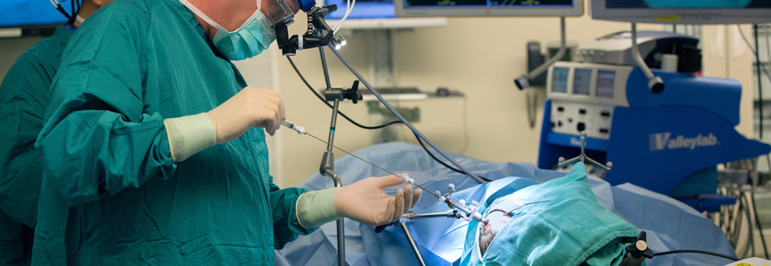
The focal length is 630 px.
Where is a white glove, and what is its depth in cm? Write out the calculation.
Pixel: (356, 203)
Edge pixels: (296, 210), (419, 195)
Apparent size = √((419 - 296)² + (210 - 195)²) = 124 px
Real size ≈ 24.4 cm
Distance = focal length · real size / apparent size = 630 · 24.4 / 124 = 124.0 cm
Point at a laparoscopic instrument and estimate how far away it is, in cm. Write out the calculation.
Pixel: (446, 199)
Edge pixels: (281, 122), (488, 222)
Apparent size = √((488 - 281)² + (222 - 122)²) = 230 px
Real size ≈ 47.6 cm
Distance = focal length · real size / apparent size = 630 · 47.6 / 230 = 130.4 cm
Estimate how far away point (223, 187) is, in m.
1.135
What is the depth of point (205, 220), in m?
1.099
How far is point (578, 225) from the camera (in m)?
1.141
